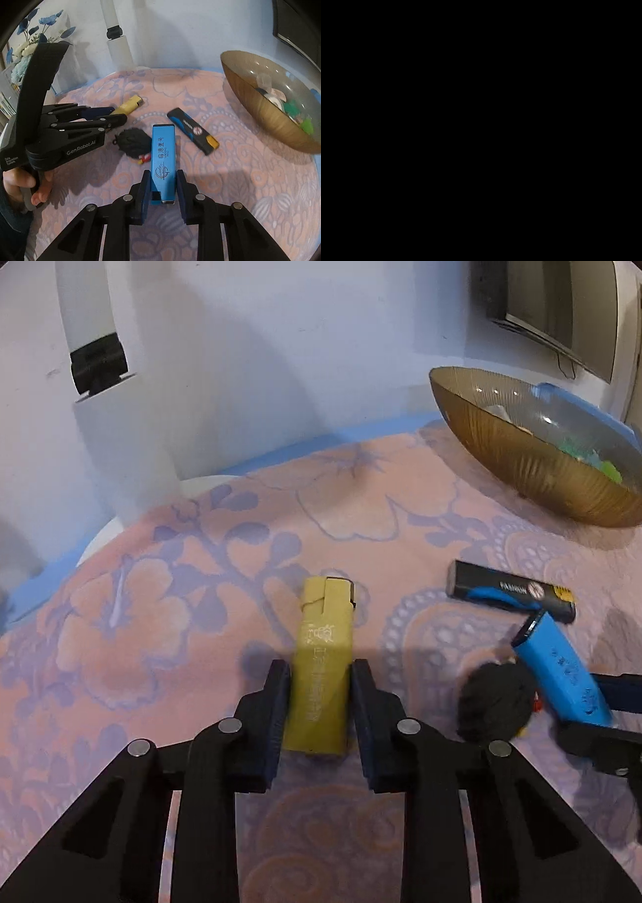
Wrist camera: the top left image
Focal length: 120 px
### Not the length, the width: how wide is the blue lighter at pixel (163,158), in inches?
About 0.9 in, judging by the image.

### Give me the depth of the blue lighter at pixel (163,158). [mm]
I'd say 117 mm.

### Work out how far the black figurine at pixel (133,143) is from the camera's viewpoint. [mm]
It's 130 mm away.

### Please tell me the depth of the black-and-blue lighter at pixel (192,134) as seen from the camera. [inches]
It's roughly 5.6 in from the lens.

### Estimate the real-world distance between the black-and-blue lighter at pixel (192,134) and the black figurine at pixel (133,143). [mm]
Looks like 69 mm.

